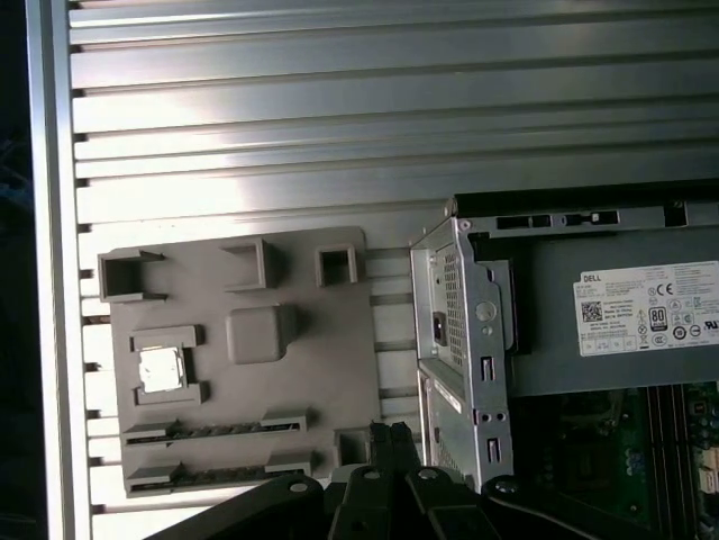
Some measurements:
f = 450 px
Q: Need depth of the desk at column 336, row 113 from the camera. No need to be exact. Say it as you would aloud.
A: three hundred eighty-nine millimetres
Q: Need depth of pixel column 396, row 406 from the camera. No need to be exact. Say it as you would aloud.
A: three hundred seventy-seven millimetres
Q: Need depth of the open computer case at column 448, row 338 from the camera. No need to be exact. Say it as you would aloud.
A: three hundred sixteen millimetres
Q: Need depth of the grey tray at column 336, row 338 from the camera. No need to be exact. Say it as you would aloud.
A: three hundred seventy-four millimetres
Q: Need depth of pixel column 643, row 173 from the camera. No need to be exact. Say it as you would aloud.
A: three hundred eighty-eight millimetres
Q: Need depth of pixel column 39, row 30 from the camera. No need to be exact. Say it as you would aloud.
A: three hundred eighty-nine millimetres
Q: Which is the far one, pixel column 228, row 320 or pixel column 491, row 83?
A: pixel column 491, row 83
